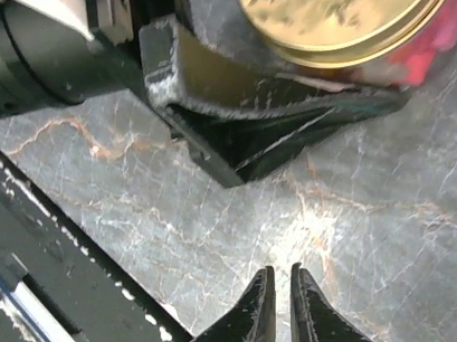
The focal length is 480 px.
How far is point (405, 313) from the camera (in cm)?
21.2
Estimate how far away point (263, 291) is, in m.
0.12
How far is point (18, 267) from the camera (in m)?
0.30
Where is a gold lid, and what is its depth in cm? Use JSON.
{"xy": [334, 7], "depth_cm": 16.1}
